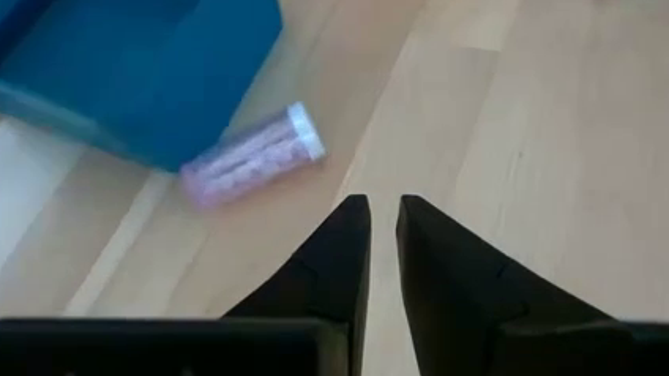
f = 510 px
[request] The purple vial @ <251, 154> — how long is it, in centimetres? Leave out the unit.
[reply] 6.4
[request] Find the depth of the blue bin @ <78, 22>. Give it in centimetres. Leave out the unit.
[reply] 32.0
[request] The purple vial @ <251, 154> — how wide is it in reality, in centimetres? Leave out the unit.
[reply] 2.4
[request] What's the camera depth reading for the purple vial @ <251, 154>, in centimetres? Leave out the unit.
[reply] 22.1
